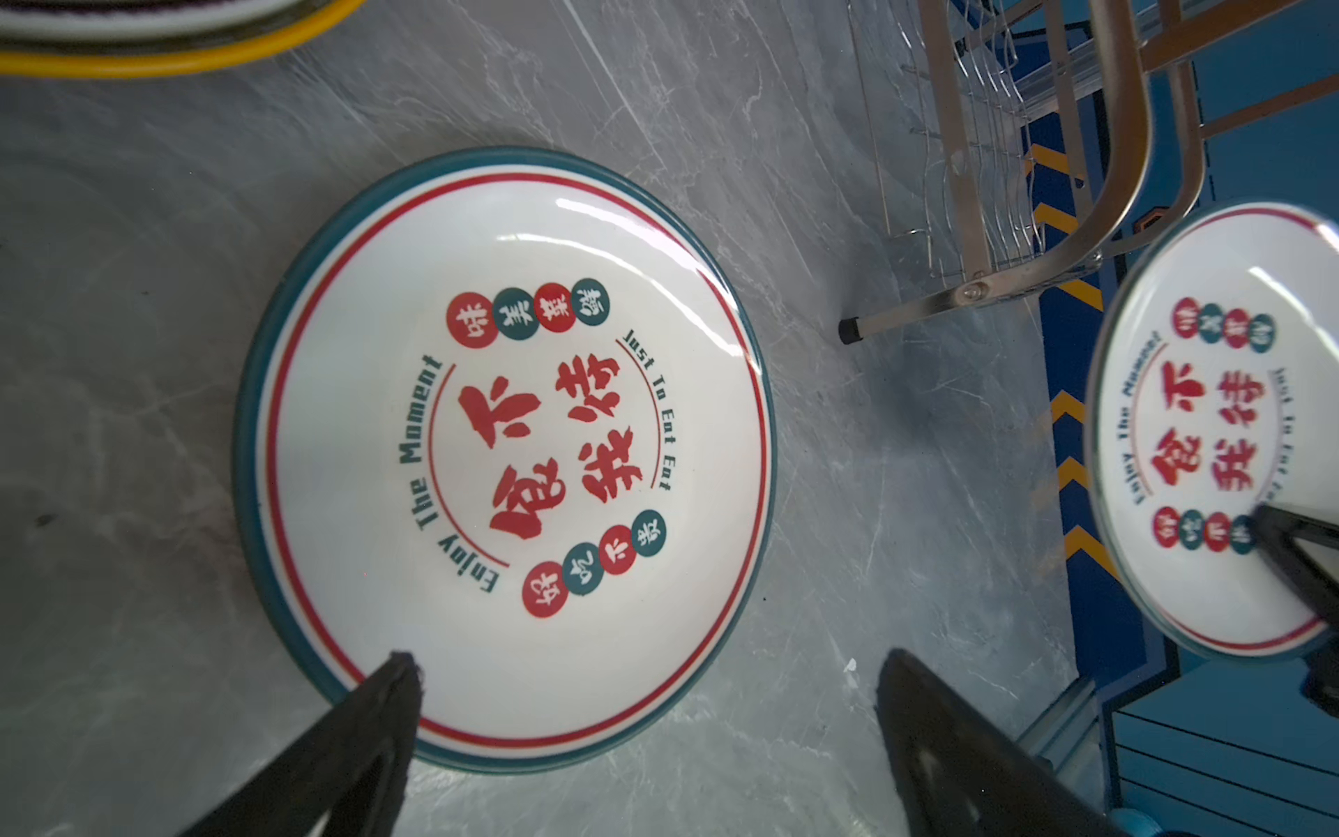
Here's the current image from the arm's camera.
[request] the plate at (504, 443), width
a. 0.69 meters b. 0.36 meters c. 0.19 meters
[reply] c.
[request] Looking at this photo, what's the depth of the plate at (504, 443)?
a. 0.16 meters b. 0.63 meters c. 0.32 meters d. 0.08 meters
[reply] a.
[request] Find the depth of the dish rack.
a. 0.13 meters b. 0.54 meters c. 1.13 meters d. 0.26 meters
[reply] b.
